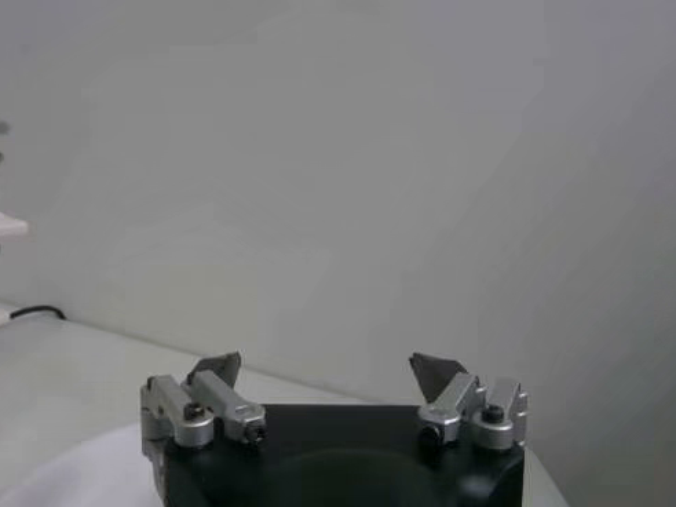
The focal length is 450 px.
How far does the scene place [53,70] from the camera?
0.522 metres

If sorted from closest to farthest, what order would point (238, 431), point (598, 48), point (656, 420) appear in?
point (238, 431) → point (598, 48) → point (656, 420)

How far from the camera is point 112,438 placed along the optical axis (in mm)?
332

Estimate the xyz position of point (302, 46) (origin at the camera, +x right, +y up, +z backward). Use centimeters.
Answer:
(-4.0, 22.7, -49.3)

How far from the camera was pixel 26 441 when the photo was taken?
13.55 inches

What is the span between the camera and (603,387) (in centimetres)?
52.5

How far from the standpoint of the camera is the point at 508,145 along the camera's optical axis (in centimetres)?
48.9

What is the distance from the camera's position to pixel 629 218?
492mm

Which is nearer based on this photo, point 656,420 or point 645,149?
point 645,149

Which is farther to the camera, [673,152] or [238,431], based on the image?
[673,152]

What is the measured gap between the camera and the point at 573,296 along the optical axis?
51.0 cm

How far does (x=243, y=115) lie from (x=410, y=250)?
24.6cm

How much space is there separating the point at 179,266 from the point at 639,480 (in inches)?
23.37

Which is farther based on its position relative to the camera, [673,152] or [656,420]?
[656,420]

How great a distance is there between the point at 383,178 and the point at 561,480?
412mm

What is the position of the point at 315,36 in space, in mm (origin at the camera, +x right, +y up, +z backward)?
(-25, 236, -489)

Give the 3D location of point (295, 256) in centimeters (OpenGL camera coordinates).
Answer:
(-5.1, -0.4, -52.8)

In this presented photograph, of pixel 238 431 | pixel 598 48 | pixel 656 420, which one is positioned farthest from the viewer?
pixel 656 420

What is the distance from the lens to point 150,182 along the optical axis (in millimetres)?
532

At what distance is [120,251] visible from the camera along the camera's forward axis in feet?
1.789

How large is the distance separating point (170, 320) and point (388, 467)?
479mm

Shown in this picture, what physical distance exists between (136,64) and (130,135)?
0.274ft

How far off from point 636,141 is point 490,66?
0.166 m
